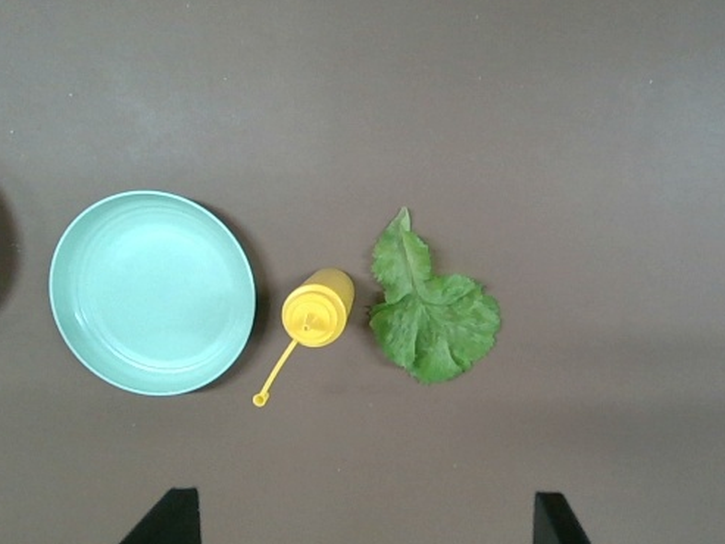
Would moving the gripper left in the camera's view bring it closer to the leaf?
a) yes
b) no
Answer:
b) no
Using column numbers that increase to the right, is the column of the yellow bottle seen at (x=315, y=309) the smaller number compared with the leaf?
a) yes
b) no
Answer:
a) yes
